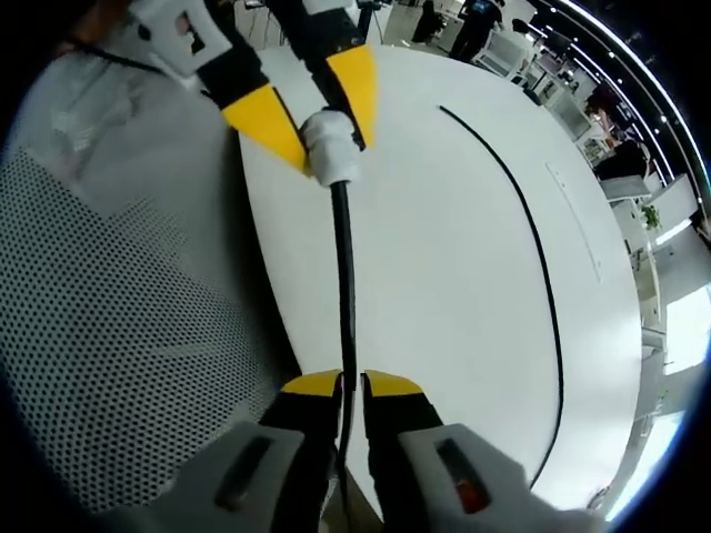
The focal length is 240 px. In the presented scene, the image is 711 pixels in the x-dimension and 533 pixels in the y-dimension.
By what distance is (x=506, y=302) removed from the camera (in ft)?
0.695

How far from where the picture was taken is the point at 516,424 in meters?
0.173

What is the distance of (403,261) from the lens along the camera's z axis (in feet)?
0.660

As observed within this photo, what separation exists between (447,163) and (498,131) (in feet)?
0.704

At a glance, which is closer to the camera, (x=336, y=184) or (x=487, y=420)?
(x=336, y=184)

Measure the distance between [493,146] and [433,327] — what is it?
322 millimetres

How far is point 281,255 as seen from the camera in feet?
0.597

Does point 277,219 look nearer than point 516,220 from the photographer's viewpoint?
Yes

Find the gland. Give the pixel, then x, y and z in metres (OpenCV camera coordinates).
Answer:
(330, 150), at (-0.009, -0.044, 0.079)

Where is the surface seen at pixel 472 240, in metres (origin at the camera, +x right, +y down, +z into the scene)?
(0.123, -0.032, 0.225)

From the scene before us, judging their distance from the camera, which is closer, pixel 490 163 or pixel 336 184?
pixel 336 184

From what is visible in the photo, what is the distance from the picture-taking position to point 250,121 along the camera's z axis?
0.066 m

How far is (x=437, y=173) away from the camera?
0.244 metres

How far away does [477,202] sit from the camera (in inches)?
9.63

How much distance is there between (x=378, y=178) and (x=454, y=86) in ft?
1.260

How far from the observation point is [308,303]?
0.575 feet

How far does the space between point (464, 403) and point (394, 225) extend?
17.9cm

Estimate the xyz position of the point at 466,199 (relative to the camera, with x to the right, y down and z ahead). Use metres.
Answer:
(0.127, -0.082, 0.241)
